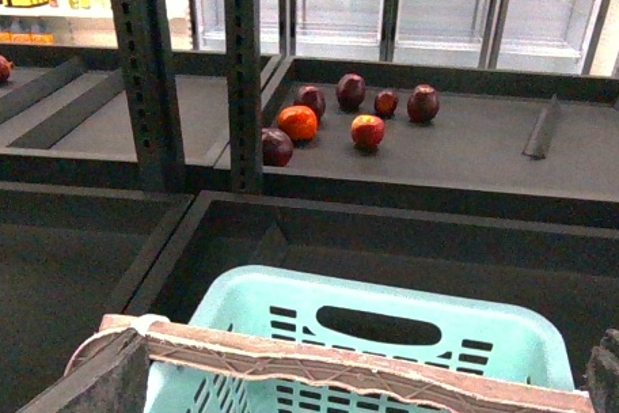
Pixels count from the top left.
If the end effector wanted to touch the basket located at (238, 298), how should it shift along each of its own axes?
7.4 cm left, 20.7 cm down and 28.8 cm forward.
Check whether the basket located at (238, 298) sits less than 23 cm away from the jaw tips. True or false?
False.
